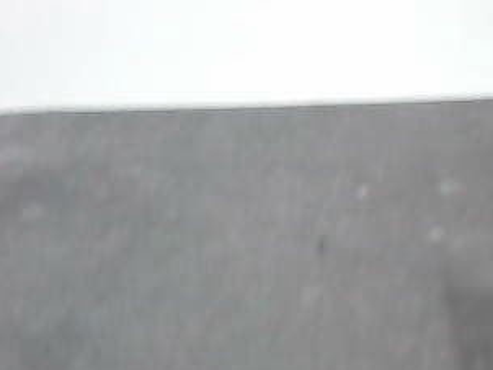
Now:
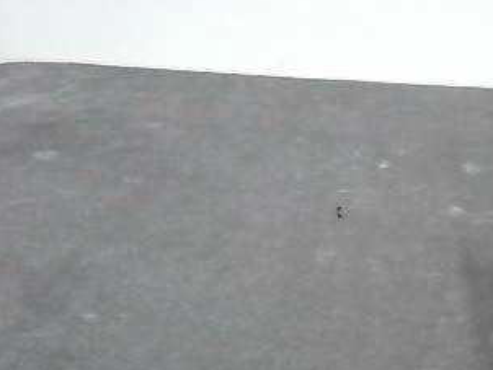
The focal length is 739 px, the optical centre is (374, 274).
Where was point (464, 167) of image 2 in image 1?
[440, 187]
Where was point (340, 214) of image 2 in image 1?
[323, 248]
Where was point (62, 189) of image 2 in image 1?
[53, 247]
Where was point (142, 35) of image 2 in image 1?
[118, 77]
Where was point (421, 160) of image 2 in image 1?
[399, 184]
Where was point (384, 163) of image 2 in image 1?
[363, 191]
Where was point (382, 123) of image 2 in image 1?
[359, 147]
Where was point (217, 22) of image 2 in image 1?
[190, 59]
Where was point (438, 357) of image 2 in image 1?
out of view
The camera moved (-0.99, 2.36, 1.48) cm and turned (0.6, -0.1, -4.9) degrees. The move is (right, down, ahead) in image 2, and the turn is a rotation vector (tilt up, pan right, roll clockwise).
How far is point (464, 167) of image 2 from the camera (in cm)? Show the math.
Same point in image 1: (440, 187)
Lens distortion: small
Corrected for the turn = (440, 187) rotated by (-0.6, 0.1, 4.9) degrees = (448, 201)
Shift in y = 201 - 167 = 34 px
Pixels from centre = 201 - 274 = -73 px
Depth = (focal length * move down - pixels from centre * move ahead) / shift = (739 * 2.36 - (-73) * 1.48) / 34 = (1744.04 - (-108.04)) / 34 = 1852.08 / 34 = 54.5 cm
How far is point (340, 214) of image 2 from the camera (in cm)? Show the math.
Same point in image 1: (323, 248)
Lens distortion: small
Corrected for the turn = (323, 248) rotated by (-0.6, 0.1, 4.9) degrees = (326, 252)
Shift in y = 252 - 214 = 38 px
Pixels from centre = 252 - 274 = -22 px
Depth = (focal length * move down - pixels from centre * move ahead) / shift = (739 * 2.36 - (-22) * 1.48) / 38 = (1744.04 - (-32.56)) / 38 = 1776.6 / 38 = 46.8 cm
